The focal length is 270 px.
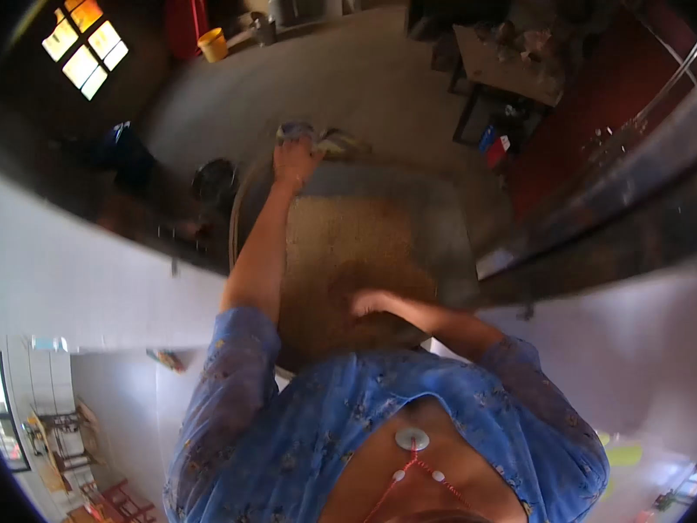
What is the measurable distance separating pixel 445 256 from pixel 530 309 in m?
0.228

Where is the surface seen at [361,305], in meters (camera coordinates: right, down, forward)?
(0.025, 0.082, 0.500)

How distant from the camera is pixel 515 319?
0.495 meters

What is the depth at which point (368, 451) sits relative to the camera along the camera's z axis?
0.548 ft

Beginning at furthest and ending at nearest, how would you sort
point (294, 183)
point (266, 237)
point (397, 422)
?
1. point (294, 183)
2. point (266, 237)
3. point (397, 422)

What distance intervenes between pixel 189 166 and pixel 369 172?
141.0cm

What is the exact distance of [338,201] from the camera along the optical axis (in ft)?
2.196

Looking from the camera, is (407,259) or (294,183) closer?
(294,183)

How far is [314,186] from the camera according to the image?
681mm

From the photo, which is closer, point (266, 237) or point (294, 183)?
point (266, 237)

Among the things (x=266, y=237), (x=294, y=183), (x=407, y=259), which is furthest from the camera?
(x=407, y=259)

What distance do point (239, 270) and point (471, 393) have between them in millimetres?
317

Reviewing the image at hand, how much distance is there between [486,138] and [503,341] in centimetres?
173.5

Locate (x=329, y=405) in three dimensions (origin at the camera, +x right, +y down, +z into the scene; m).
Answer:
(-0.018, 0.125, 0.210)

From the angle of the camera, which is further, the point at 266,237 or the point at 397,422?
the point at 266,237

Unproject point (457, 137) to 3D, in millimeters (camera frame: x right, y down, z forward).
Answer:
(760, -879, 1647)

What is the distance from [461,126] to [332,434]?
197.6 centimetres

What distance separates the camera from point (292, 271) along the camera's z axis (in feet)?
2.074

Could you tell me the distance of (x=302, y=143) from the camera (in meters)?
0.471

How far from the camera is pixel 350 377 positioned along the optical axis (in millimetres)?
250

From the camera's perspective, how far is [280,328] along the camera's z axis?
557 mm

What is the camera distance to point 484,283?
55.3 cm

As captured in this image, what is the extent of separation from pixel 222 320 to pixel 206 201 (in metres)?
1.442
